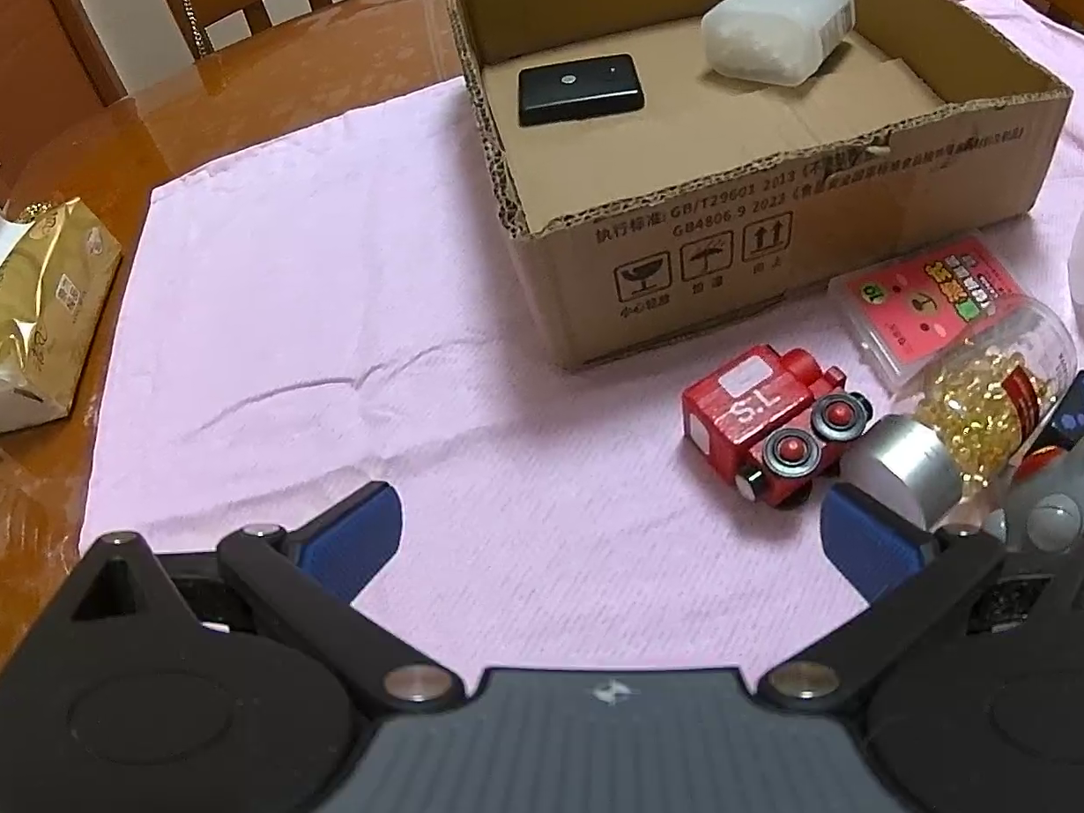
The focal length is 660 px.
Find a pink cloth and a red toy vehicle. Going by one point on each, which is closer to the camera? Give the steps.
Pink cloth: at (327, 324), depth: about 28.6 cm
Red toy vehicle: at (773, 419), depth: about 20.5 cm
Compare the depths: 20.5 < 28.6
Answer: red toy vehicle
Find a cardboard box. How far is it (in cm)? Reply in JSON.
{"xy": [664, 220], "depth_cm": 20.8}
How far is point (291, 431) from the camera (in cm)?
25.2
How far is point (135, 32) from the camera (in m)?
1.544
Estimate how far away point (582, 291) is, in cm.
22.2
